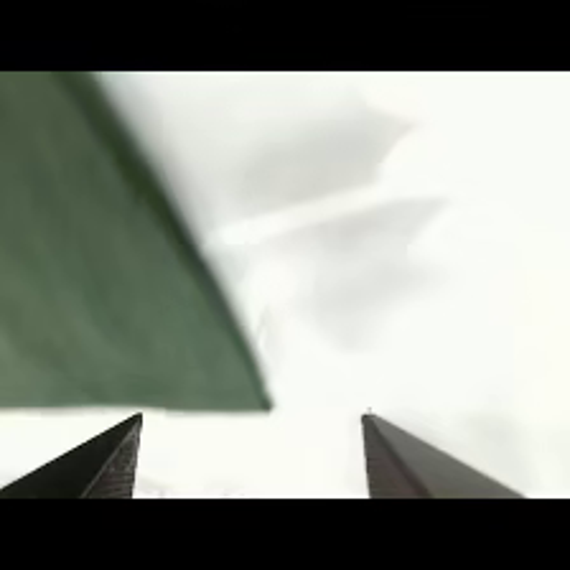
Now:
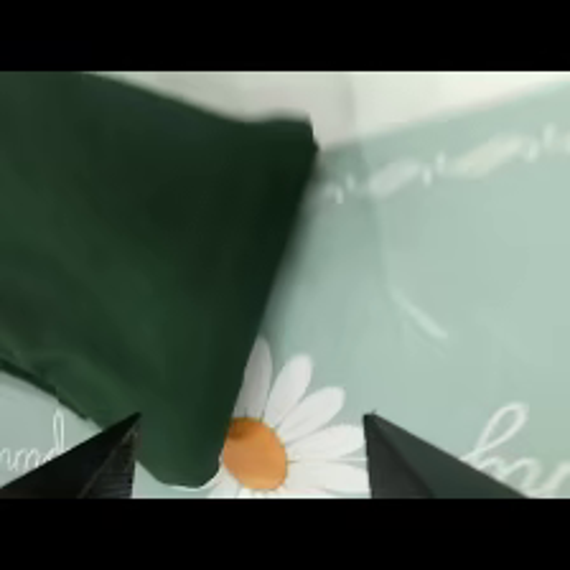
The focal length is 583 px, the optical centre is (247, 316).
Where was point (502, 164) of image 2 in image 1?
out of view
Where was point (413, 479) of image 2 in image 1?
on the gripper
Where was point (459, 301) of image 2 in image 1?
out of view
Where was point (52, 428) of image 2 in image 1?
out of view
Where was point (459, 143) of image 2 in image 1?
out of view
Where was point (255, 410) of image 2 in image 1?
out of view
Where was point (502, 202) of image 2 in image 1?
out of view
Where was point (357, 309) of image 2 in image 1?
out of view
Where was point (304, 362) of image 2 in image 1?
out of view
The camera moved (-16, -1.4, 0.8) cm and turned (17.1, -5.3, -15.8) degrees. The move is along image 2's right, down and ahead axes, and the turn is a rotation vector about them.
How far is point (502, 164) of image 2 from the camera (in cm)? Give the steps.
Match in image 1: out of view, so can't triangulate
Depth ≈ 19.8 cm
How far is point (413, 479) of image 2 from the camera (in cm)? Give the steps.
Match in image 1: it moves with the camera, so can't triangulate
Depth ≈ 15.3 cm
